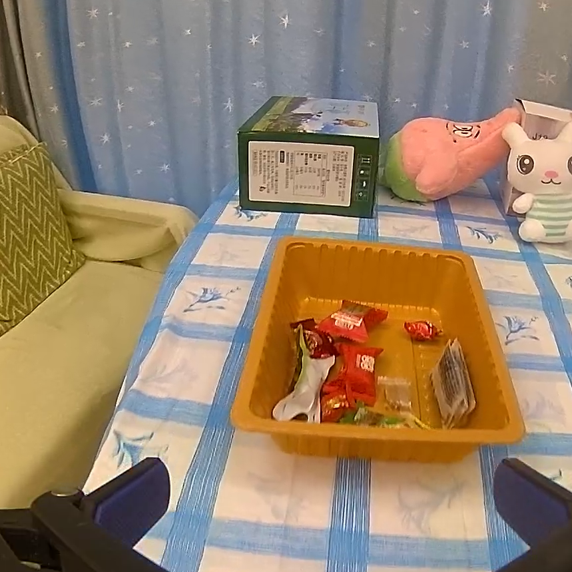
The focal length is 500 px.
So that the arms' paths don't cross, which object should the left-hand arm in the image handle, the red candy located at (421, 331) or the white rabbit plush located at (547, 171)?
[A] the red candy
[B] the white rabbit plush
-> A
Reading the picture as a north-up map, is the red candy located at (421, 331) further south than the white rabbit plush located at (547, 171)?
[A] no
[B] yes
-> B
